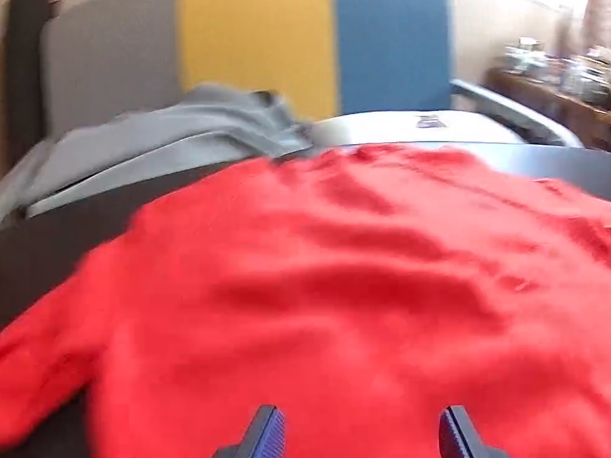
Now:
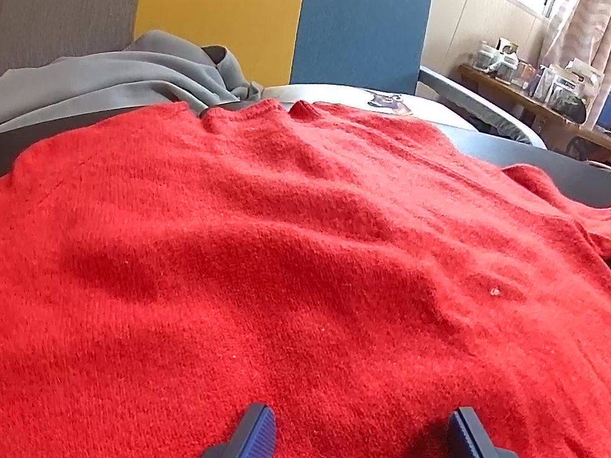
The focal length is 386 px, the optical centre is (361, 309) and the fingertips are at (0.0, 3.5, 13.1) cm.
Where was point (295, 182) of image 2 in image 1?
[368, 221]
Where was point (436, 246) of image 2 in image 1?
[478, 257]
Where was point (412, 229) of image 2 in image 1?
[459, 248]
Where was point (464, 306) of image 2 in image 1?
[500, 301]
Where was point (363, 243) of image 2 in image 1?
[424, 264]
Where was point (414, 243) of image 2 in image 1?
[461, 258]
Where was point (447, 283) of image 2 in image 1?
[487, 285]
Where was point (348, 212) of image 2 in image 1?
[411, 241]
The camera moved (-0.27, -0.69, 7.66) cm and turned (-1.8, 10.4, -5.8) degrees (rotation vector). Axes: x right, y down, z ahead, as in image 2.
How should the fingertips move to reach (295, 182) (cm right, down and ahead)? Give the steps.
In image 1: (368, 221)
Lens distortion: too large to triangulate
Estimated depth: about 20.4 cm
Right of the camera: about -3.7 cm
Down from the camera: about -7.1 cm
From the fingertips = (right, down, depth) - fingertips = (-3.7, -7.1, 20.4) - (0.0, 3.5, 13.1) = (-3.7, -10.6, 7.3) cm
Between the fingers? no
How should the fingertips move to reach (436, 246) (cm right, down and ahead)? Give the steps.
In image 1: (478, 257)
Lens distortion: too large to triangulate
Estimated depth: about 19.2 cm
Right of the camera = (x - centre x) * depth / focal length = (436 - 361) * 19.2 / 386 = 3.7 cm
Down from the camera = (y - centre y) * depth / focal length = (246 - 309) * 19.2 / 386 = -3.1 cm
From the fingertips = (right, down, depth) - fingertips = (3.7, -3.1, 19.2) - (0.0, 3.5, 13.1) = (3.7, -6.6, 6.1) cm
Between the fingers? no
